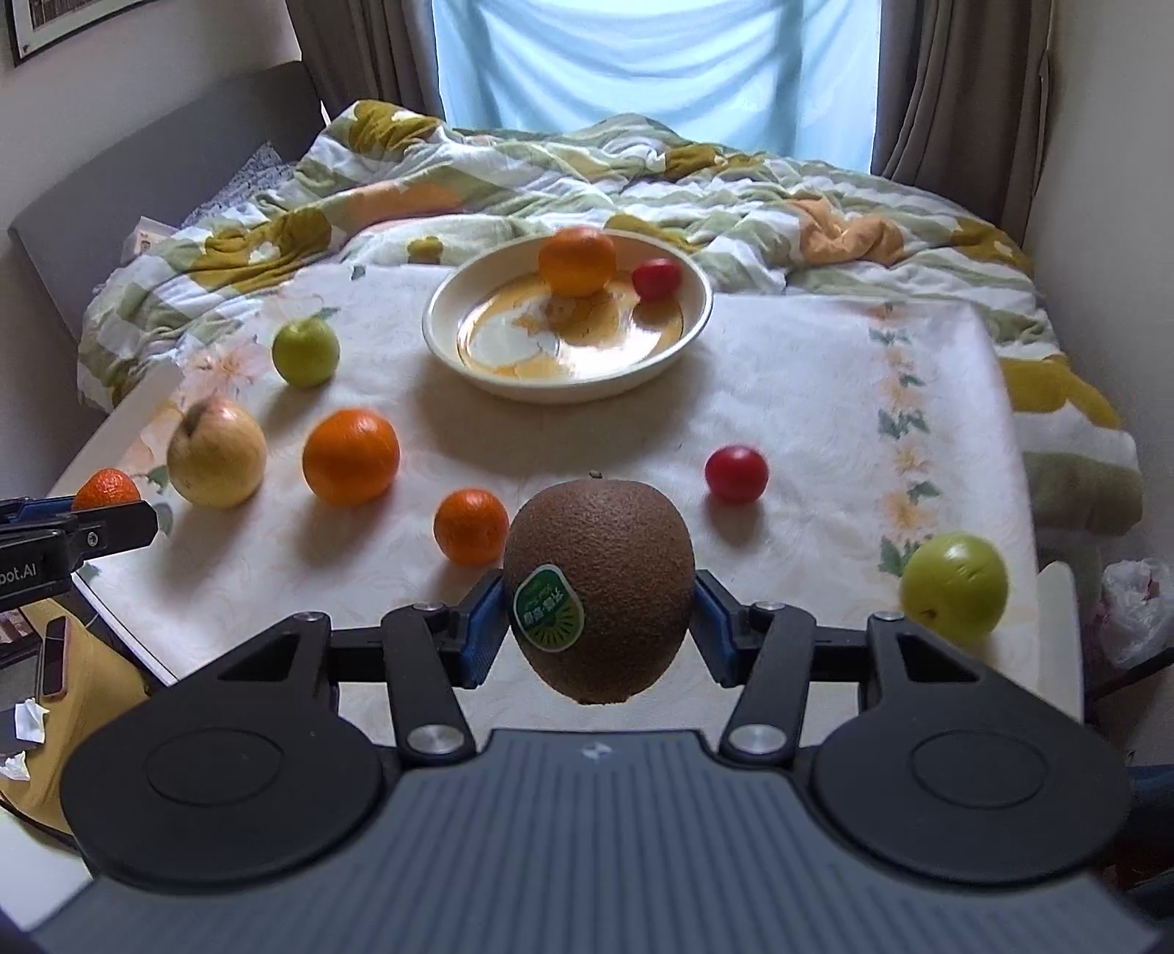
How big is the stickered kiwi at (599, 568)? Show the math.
Physical size ~ 5.3 cm
Edges: (599, 478), (599, 704)
Size in pixels = 704 - 478 = 226 px
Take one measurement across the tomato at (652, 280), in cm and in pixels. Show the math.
Physical size ~ 3.7 cm
Edges: (632, 283), (681, 276)
Size in pixels = sqrt((681 - 632)**2 + (283 - 276)**2) = 49 px
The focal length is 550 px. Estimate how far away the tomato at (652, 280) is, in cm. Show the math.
Distance = focal length * physical size / size in pixels = 550 * 3.7 / 49 = 41.5 cm
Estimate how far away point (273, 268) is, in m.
0.93
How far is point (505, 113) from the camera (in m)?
1.49
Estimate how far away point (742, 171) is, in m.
1.00
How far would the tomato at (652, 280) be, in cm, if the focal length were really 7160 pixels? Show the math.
Distance = focal length * physical size / size in pixels = 7160 * 3.7 / 49 = 540.7 cm
